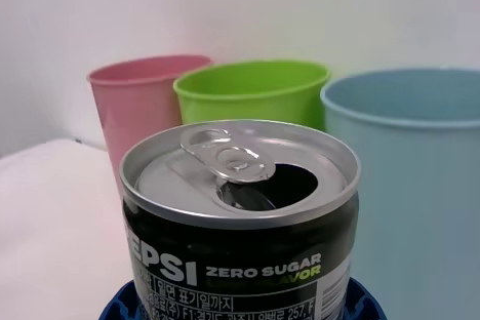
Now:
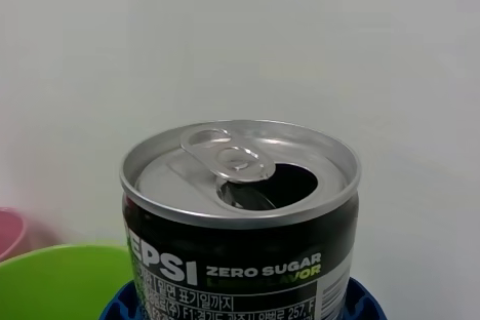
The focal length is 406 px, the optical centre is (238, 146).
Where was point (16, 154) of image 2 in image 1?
[199, 17]
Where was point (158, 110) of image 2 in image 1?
out of view
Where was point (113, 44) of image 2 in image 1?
out of view
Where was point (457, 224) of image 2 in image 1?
out of view
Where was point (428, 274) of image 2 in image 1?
out of view
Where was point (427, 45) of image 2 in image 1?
out of view
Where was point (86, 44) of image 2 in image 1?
out of view
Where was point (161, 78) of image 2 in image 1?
out of view
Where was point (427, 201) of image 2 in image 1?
out of view
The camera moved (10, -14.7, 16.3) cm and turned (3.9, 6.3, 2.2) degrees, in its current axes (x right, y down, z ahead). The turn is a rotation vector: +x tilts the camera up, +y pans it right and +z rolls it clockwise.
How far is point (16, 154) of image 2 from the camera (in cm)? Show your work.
Match in image 1: (199, 17)
Lens distortion: small
Without the rotation = (199, 17) rotated by (-3.9, -6.3, -2.2) degrees = (150, 47)
Shift in x = 150 - 16 = 134 px
Pixels from centre = 150 - 238 = -88 px
Depth = (focal length * move right - pixels from centre * move ahead) / shift = (406 * 10 - (-88) * 16.3) / 134 = (4060 - (-1434.4)) / 134 = 5494.4 / 134 = 41.0 cm
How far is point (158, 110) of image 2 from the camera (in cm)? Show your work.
Match in image 1: out of view, so can't triangulate
Depth ~ 28.0 cm
